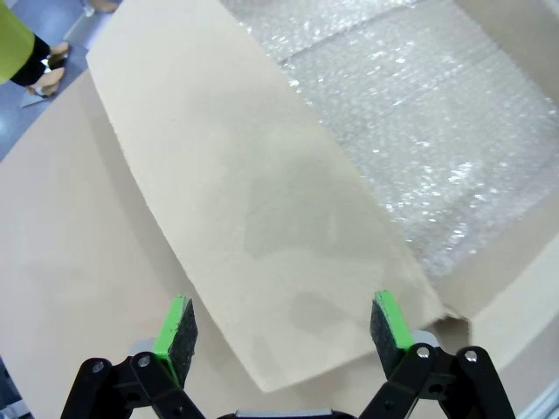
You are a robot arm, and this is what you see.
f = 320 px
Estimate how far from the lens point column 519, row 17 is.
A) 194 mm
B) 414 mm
A
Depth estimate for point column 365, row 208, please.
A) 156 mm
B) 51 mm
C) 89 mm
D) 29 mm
A
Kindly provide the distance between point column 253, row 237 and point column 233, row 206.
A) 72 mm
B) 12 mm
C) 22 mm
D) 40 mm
C
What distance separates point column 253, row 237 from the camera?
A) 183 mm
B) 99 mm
A
